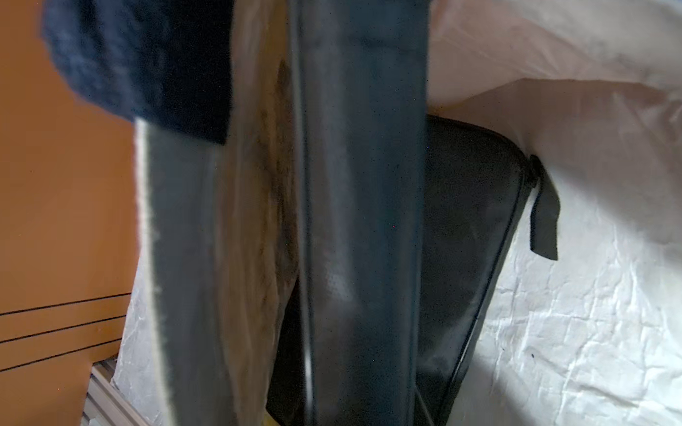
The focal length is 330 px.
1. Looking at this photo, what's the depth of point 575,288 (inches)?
Approximately 8.2 inches.
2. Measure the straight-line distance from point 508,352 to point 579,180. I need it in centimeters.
Somewhere around 12.0 centimeters.
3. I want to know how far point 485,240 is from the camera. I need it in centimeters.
I'd say 22.2 centimeters.
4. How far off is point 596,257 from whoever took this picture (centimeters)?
About 20.3 centimeters from the camera.
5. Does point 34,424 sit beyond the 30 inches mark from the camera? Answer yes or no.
no
